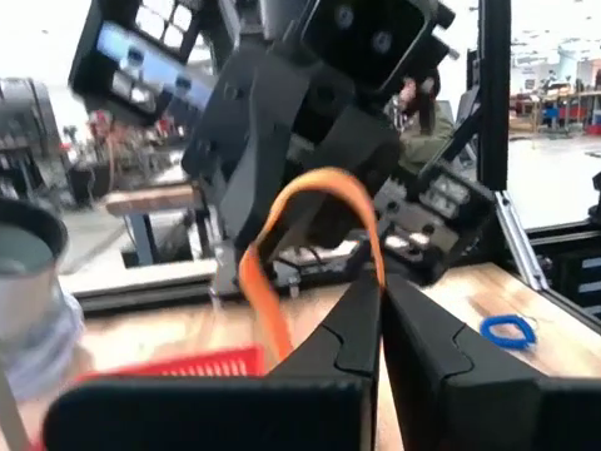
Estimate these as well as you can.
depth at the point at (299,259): 64 centimeters
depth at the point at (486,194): 18 centimeters
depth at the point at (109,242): 306 centimeters
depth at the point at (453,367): 6 centimeters
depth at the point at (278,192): 12 centimeters
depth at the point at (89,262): 280 centimeters
